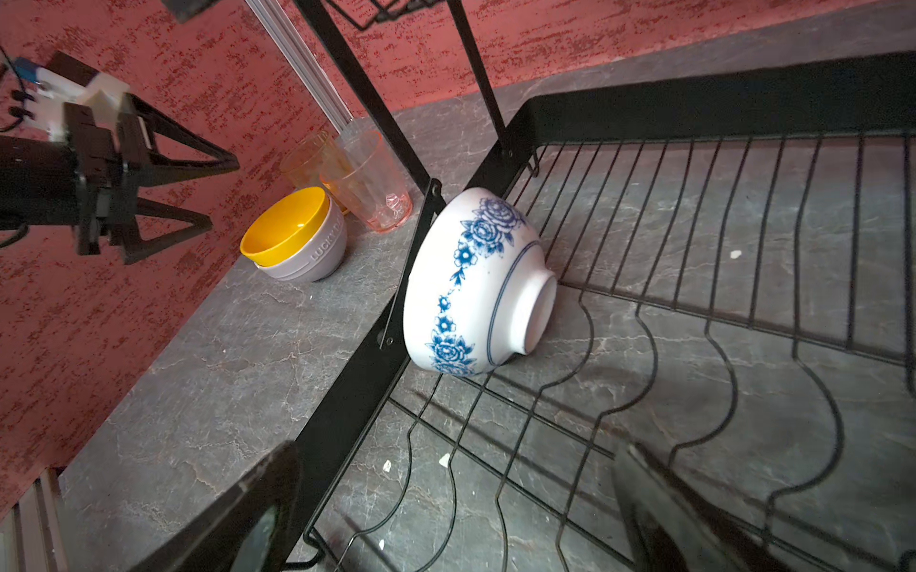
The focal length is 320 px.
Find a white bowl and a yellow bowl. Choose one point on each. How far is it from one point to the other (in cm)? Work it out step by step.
White bowl: at (481, 284), depth ≈ 16.5 cm
Yellow bowl: at (268, 235), depth ≈ 40.4 cm
Difference in the image plane ≈ 25.1 cm
Depth difference = 40.4 − 16.5 = 23.9 cm
Total distance = √(difference in the image plane² + depth difference²) = √(25.1² + 23.9²) = 34.7 cm
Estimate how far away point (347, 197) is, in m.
0.356
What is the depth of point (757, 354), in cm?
18.2
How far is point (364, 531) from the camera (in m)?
0.215
